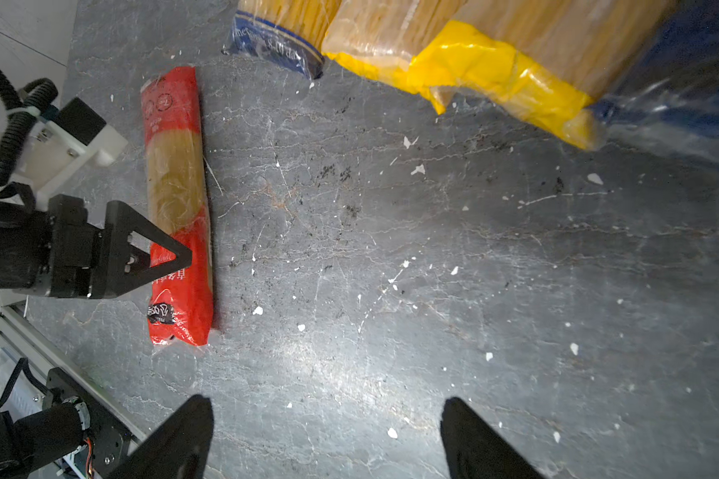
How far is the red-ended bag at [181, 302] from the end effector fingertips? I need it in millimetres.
235 mm

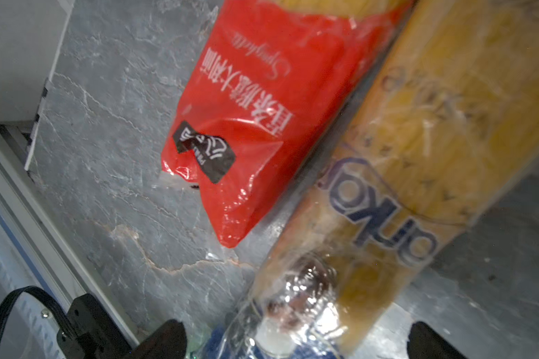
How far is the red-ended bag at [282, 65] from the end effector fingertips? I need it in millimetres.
103 mm

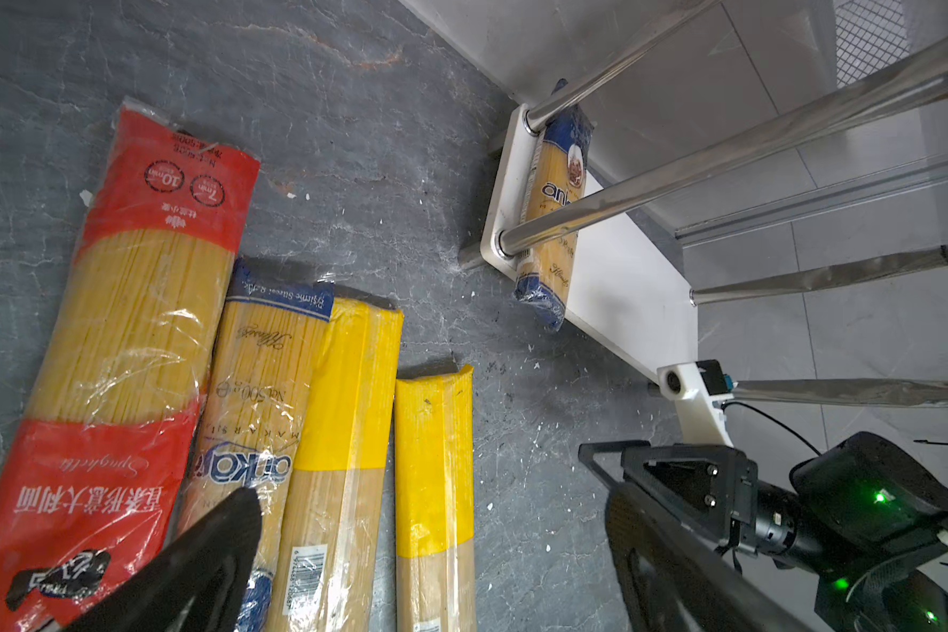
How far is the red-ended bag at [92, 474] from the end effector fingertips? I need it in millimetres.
212 mm

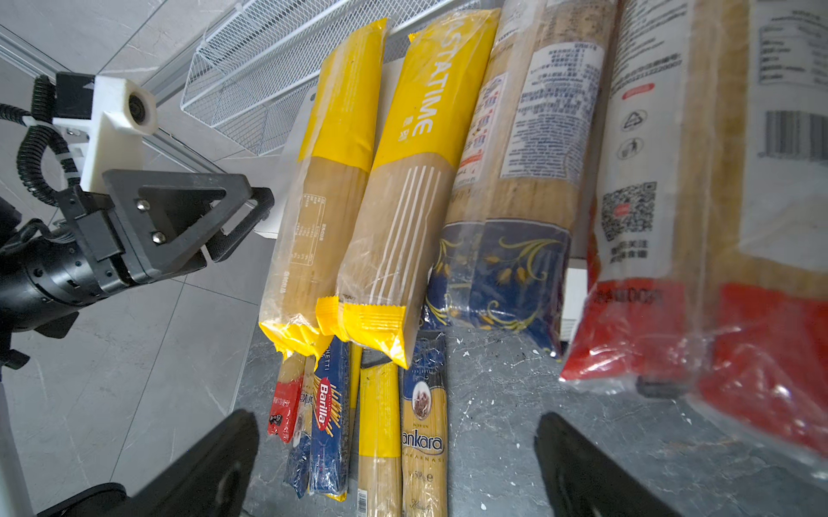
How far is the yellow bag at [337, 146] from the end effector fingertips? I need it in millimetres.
204 mm

